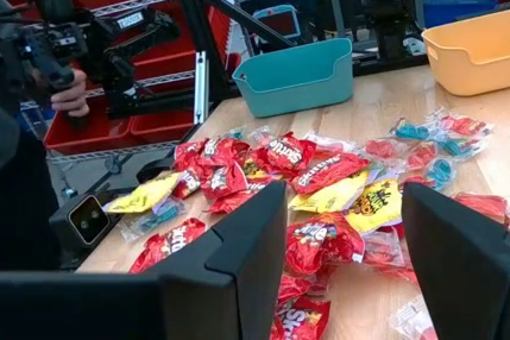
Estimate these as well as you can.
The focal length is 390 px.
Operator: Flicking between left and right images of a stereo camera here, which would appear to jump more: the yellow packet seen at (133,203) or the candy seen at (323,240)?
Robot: the candy
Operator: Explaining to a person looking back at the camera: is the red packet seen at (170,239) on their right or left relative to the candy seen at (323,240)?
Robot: right
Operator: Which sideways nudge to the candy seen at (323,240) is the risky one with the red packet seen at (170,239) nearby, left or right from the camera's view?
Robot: left
